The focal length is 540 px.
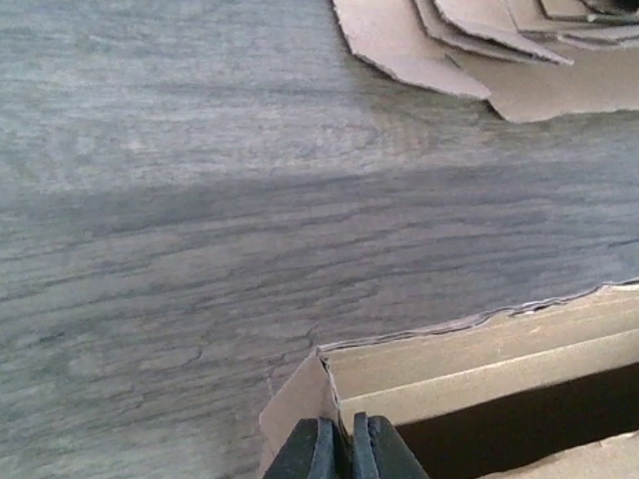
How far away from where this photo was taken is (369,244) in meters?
0.248

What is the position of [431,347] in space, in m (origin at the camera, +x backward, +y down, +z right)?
(-0.133, 0.027, 0.028)

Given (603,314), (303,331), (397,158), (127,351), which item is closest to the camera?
(603,314)

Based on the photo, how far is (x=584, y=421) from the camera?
0.658 ft

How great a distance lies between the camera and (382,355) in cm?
12.7

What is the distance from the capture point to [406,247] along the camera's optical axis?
253 millimetres

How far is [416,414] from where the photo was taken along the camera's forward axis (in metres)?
0.157

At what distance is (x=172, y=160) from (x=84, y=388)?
0.326ft

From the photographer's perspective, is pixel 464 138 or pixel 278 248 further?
pixel 464 138

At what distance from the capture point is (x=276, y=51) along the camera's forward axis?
0.272 metres

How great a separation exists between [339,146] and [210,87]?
0.066m

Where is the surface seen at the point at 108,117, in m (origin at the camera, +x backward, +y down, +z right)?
(-0.235, -0.052, -0.091)

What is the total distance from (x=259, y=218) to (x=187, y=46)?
92mm

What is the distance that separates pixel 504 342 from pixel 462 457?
6.5cm

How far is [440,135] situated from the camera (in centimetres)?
28.1

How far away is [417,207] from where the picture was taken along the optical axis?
0.860 feet

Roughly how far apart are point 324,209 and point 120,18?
130 millimetres

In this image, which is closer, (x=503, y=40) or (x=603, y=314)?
(x=603, y=314)

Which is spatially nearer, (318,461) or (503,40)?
(318,461)

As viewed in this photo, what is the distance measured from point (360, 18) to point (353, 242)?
0.126 meters

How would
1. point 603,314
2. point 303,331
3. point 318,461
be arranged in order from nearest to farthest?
1. point 318,461
2. point 603,314
3. point 303,331

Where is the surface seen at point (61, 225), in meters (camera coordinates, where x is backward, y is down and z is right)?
(-0.214, -0.006, -0.101)

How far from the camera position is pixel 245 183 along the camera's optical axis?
24.2 centimetres
